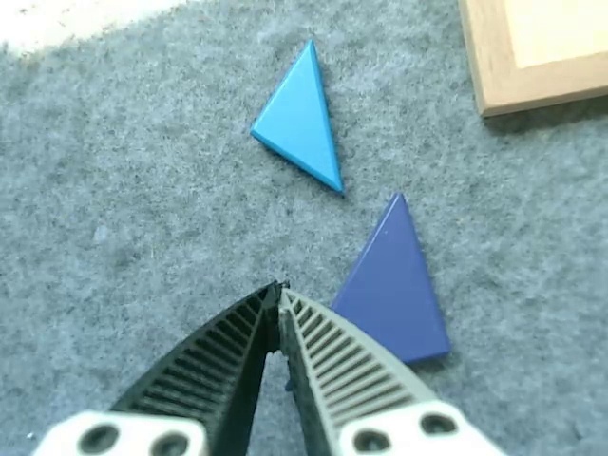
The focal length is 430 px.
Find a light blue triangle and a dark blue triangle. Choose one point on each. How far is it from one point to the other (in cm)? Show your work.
Light blue triangle: at (299, 119), depth ≈ 12.8 cm
Dark blue triangle: at (392, 285), depth ≈ 12.0 cm
Offset in the image plane ≈ 5.5 cm
Depth offset = 12.8 - 12.0 = 0.8 cm
Total distance = sqrt(offset in the image plane^2 + depth offset^2) = sqrt(5.5^2 + 0.8^2) = 5.6 cm
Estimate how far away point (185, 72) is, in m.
0.146
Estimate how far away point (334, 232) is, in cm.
13.3
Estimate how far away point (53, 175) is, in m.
0.154
